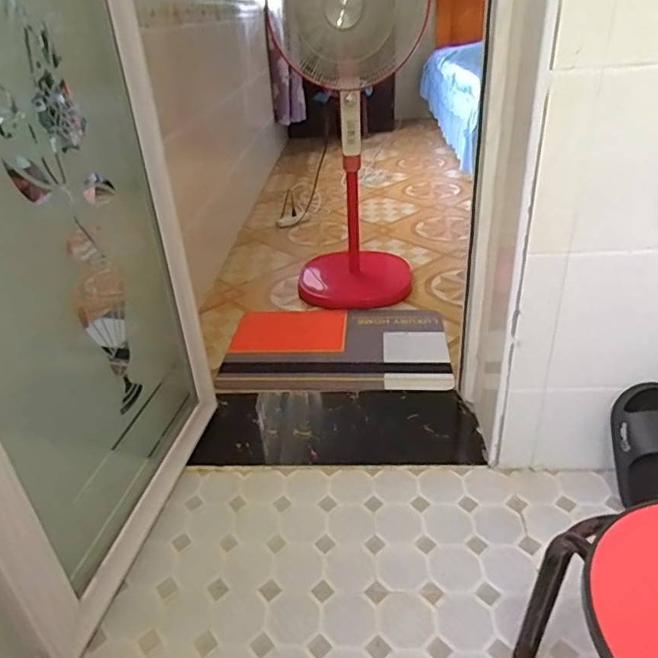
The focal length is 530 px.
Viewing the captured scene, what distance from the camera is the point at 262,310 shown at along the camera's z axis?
6.047 feet

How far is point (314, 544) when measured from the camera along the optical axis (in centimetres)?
106.9

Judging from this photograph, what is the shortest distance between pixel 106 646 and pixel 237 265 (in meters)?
1.475

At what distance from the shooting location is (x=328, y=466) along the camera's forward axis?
1241mm

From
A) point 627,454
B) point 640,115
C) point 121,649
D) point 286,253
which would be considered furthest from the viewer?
point 286,253

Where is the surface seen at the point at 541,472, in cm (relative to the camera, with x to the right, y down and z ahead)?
(46.7, 31.4, 119.5)

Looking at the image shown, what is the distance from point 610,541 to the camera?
0.560 m

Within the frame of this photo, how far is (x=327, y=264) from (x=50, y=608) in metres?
1.392

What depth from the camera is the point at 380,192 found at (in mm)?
2808

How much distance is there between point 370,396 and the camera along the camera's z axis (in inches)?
56.63

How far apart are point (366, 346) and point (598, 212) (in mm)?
823

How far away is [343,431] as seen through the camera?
1.330 meters

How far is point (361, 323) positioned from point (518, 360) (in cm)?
73.1

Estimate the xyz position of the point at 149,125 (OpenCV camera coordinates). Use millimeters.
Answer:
(-358, -406, 1043)

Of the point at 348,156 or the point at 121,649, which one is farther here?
the point at 348,156

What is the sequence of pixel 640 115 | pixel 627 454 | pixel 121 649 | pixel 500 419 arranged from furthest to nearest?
pixel 500 419, pixel 627 454, pixel 121 649, pixel 640 115

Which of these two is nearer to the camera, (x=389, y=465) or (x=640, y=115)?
(x=640, y=115)

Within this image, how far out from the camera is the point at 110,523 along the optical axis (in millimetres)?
962

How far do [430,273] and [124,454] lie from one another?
1.275 m

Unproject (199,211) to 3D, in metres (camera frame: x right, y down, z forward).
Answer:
(-0.522, -0.477, 2.128)

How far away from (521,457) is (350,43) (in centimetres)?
118.3

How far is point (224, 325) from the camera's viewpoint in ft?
5.714

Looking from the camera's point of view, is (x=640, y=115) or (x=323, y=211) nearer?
(x=640, y=115)
